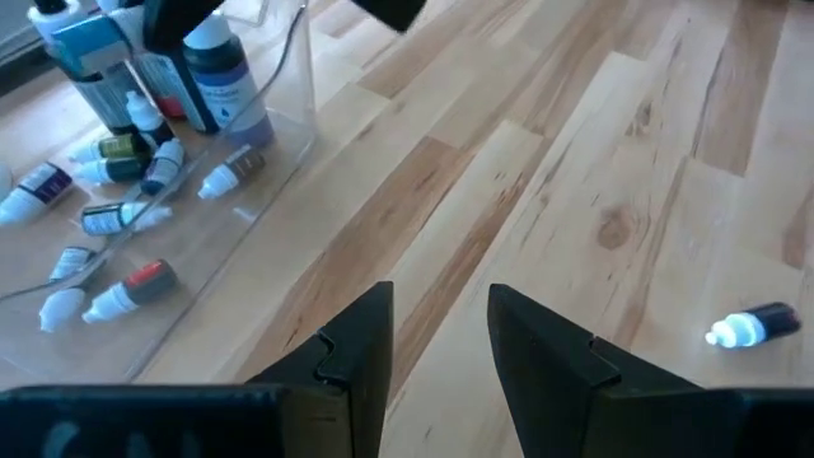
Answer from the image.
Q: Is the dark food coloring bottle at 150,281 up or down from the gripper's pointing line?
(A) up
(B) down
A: B
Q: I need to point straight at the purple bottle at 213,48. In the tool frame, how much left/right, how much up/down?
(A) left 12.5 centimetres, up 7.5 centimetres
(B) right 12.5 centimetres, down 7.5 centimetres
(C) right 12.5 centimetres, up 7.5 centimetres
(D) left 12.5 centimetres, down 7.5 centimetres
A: A
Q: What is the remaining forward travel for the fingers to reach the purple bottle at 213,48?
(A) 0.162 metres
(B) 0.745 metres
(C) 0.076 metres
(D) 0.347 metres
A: A
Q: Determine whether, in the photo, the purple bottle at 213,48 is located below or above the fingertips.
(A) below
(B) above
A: B
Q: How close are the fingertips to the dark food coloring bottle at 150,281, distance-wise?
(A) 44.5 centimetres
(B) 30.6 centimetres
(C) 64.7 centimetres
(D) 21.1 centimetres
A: D
